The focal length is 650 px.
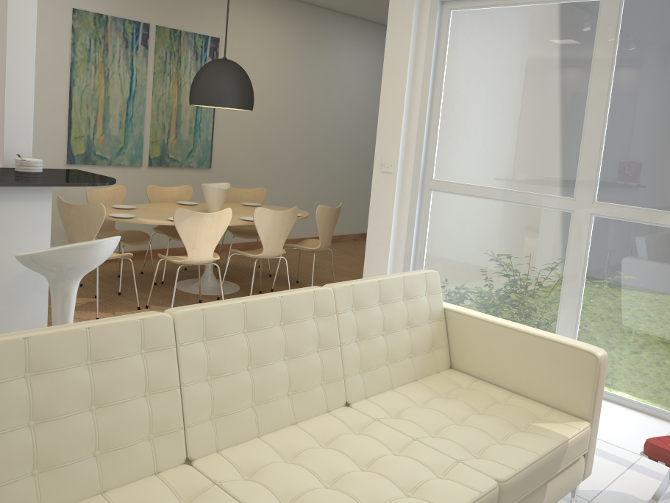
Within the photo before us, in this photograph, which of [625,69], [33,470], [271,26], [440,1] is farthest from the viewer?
[271,26]

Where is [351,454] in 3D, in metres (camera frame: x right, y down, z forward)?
(0.06, 0.72, 2.38)

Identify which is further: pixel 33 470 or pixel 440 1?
pixel 440 1

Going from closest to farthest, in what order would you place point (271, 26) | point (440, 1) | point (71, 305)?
point (71, 305), point (440, 1), point (271, 26)

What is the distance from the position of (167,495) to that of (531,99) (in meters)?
3.62

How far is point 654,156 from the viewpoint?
4.01 m

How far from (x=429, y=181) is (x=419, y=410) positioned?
2691 mm

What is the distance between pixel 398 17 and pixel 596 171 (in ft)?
6.49

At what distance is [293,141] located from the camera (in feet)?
27.9

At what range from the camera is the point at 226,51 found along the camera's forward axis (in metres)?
7.49

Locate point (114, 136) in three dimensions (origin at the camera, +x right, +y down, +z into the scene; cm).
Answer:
(-229, -119, 668)

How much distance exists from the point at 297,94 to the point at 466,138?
399cm

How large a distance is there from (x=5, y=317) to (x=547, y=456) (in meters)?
2.55

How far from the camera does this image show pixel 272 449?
7.71 ft

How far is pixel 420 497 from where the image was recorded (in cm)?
216

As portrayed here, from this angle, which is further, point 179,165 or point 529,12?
point 179,165

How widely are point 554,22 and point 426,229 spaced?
179 centimetres

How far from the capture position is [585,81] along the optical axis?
4.26 meters

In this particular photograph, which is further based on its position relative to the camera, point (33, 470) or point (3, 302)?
point (3, 302)

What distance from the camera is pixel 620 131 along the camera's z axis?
4.14m

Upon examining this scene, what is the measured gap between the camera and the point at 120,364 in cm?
206

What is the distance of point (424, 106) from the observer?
5.08 metres

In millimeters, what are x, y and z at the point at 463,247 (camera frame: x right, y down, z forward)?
(987, -36, 5005)
